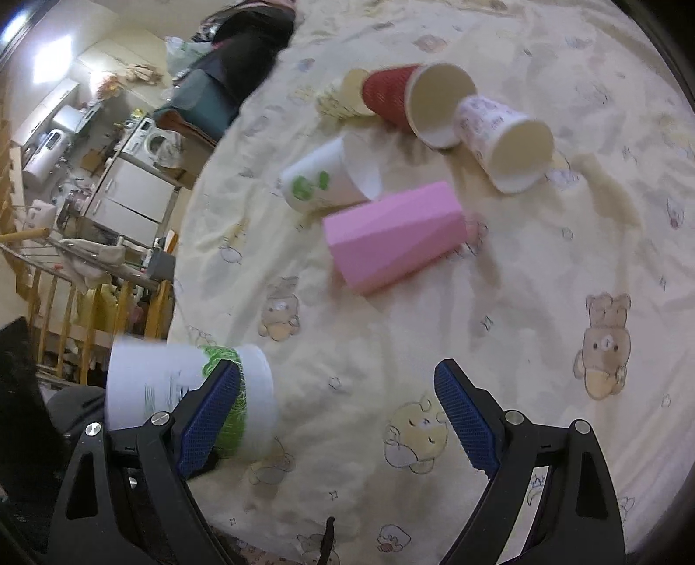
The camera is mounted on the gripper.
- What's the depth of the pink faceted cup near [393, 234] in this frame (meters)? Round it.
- Approximately 0.17 m.
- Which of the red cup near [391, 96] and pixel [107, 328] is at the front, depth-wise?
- The red cup near [391, 96].
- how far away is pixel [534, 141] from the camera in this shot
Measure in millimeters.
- Approximately 142 mm.
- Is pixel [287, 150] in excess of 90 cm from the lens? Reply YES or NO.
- NO.
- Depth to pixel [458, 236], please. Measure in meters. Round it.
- Approximately 0.18 m.
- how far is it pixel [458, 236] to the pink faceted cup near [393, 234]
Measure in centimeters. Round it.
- Approximately 5 cm.
